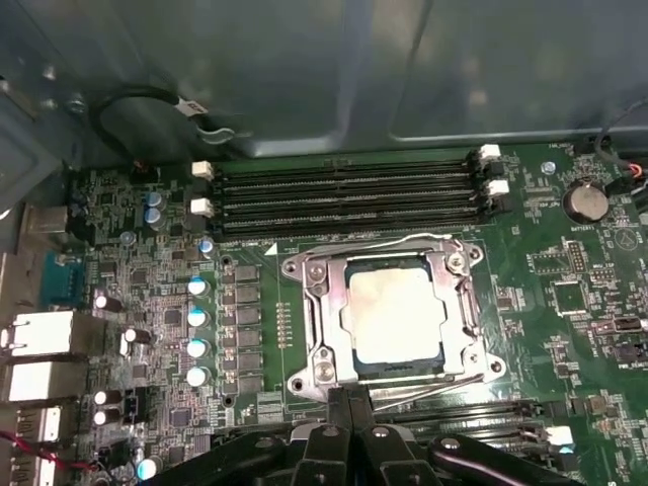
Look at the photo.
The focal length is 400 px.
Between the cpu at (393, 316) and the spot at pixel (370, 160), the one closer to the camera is the cpu at (393, 316).
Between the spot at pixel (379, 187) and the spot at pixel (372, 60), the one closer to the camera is the spot at pixel (372, 60).
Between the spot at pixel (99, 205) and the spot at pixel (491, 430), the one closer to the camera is the spot at pixel (491, 430).
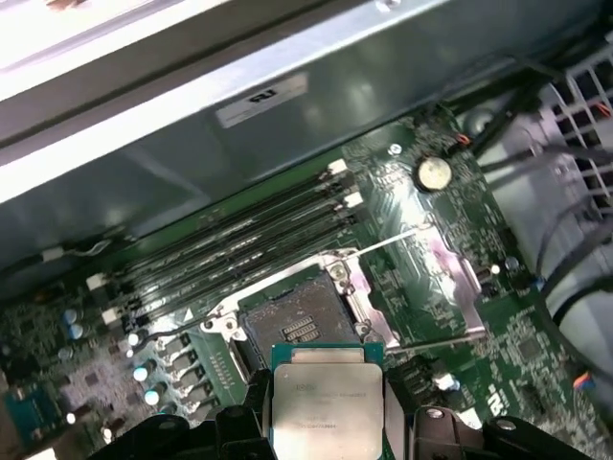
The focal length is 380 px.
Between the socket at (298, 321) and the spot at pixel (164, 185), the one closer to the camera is the spot at pixel (164, 185).
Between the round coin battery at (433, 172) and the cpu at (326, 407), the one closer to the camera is the cpu.
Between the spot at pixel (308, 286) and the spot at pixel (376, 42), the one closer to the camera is the spot at pixel (376, 42).
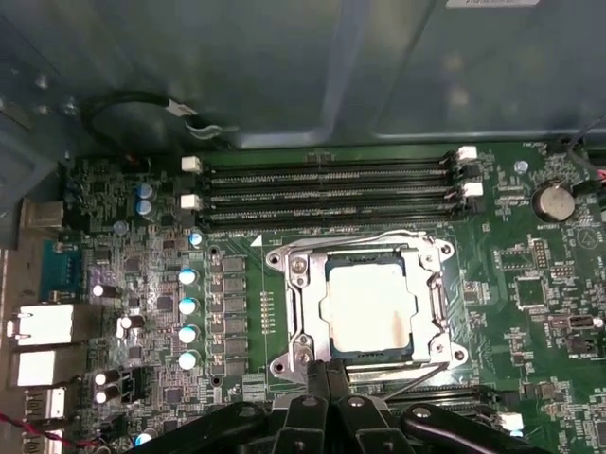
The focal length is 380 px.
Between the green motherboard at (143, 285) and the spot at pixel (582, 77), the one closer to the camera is the spot at pixel (582, 77).
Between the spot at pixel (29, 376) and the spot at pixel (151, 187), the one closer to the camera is the spot at pixel (29, 376).
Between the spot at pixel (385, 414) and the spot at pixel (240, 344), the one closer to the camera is the spot at pixel (385, 414).
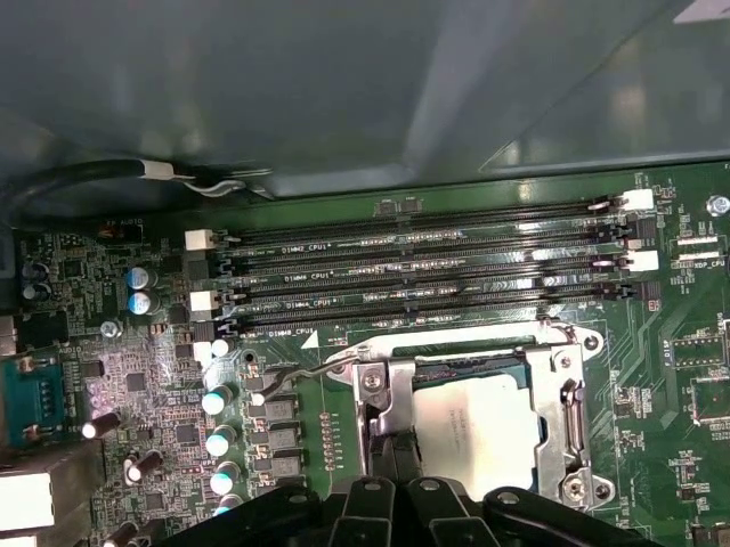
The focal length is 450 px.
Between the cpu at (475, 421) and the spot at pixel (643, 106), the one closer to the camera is the spot at pixel (643, 106).
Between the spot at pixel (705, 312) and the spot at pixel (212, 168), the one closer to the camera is the spot at pixel (212, 168).
